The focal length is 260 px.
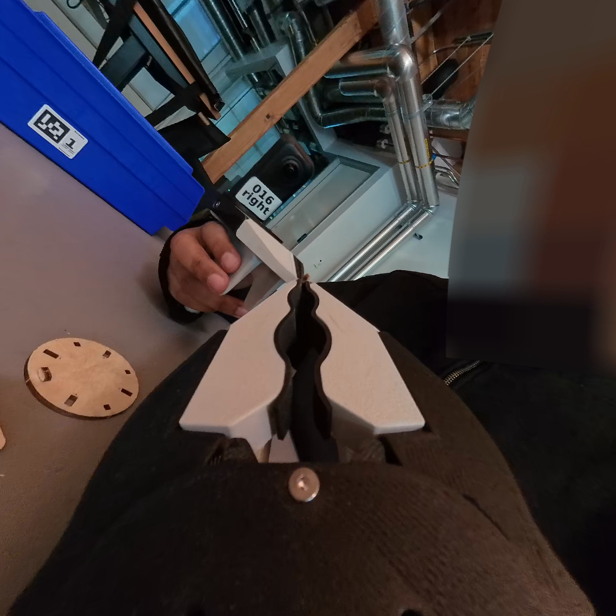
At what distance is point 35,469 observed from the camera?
0.323ft

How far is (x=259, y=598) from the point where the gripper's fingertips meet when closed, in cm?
12.8

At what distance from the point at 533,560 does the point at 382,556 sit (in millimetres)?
27

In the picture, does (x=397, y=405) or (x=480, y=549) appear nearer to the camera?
(x=480, y=549)

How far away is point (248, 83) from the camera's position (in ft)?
16.123

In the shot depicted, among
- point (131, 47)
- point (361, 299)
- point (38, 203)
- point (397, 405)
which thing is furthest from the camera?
point (131, 47)

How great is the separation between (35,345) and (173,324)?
118 mm

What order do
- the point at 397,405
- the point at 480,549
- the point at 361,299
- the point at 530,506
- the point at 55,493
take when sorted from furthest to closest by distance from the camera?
the point at 361,299
the point at 530,506
the point at 55,493
the point at 397,405
the point at 480,549

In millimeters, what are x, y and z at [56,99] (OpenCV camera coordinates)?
(-255, -212, 263)

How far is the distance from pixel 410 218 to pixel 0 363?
3.638m

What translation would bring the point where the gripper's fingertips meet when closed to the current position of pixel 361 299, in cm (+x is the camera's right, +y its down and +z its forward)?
(8.3, 0.1, 25.1)

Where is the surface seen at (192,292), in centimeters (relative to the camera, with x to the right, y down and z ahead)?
(-10.1, -1.4, 22.6)

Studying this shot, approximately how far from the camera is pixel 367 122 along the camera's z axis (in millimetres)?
3372

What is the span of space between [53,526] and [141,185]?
13.97 inches

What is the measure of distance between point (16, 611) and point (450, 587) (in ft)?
0.215

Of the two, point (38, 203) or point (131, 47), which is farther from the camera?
point (131, 47)

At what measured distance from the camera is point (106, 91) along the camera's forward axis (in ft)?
0.884

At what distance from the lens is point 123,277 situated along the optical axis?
0.238 metres

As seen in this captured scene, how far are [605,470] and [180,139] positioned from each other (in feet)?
7.390

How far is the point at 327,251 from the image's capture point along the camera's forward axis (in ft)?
10.820

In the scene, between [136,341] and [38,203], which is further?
[38,203]

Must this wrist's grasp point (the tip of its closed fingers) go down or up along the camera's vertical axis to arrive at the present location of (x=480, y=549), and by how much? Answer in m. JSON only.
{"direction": "down", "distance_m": 0.054}

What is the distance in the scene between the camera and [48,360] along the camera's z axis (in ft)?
0.422

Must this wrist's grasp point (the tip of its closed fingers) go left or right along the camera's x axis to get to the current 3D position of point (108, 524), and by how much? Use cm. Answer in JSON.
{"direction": "left", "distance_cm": 3.7}

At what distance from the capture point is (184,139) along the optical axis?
1727mm

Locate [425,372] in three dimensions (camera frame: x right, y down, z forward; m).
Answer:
(0.036, 0.020, 0.079)

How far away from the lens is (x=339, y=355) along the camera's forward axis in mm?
85
